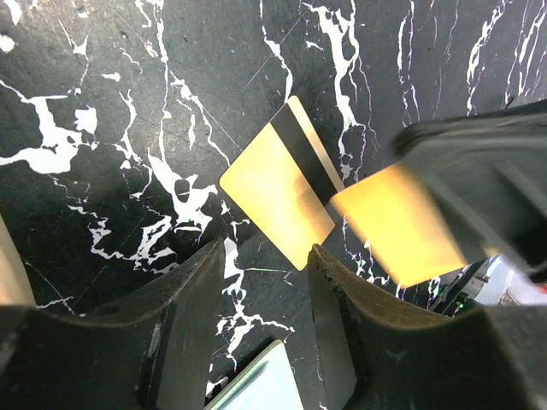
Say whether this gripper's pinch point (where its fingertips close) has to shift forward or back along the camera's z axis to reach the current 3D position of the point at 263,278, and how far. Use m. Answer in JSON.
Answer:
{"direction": "forward", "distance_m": 0.029}

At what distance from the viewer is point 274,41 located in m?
0.135

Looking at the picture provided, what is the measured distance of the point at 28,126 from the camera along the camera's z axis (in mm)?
93

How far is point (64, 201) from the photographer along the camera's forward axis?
0.344 ft

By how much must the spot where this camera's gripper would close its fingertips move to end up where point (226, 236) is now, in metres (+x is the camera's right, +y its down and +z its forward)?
(-0.017, -0.006, 0.003)

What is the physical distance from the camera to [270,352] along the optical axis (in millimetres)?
194

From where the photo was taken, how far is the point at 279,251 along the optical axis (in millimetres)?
179

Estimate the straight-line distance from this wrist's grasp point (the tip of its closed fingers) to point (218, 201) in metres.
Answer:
0.029

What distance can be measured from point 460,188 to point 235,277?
10.6cm

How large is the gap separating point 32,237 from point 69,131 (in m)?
0.035

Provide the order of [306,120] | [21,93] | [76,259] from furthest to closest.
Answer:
[306,120]
[76,259]
[21,93]

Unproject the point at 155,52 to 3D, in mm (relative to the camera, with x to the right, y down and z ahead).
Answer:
(-36, -50, 108)

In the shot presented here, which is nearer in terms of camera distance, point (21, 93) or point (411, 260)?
point (21, 93)

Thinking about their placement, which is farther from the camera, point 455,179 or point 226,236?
point 226,236

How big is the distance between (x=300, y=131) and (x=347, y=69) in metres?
0.042

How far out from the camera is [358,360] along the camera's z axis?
6.3 cm

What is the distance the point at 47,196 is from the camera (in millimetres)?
101

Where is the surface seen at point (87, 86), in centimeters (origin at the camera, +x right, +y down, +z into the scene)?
(-5.3, -3.6, 9.9)

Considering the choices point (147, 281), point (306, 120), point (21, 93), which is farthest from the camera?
point (306, 120)

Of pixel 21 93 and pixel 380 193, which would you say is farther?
pixel 380 193

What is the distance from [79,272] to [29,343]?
0.297 feet

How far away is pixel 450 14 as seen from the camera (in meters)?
0.211

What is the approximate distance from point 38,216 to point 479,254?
0.621 feet

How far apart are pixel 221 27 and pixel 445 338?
0.119 metres

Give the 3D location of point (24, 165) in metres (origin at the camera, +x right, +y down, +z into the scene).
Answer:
(-0.070, -0.012, 0.095)

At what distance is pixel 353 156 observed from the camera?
19.4 cm

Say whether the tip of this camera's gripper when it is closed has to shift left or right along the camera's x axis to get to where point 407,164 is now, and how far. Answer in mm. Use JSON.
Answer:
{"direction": "right", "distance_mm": 55}
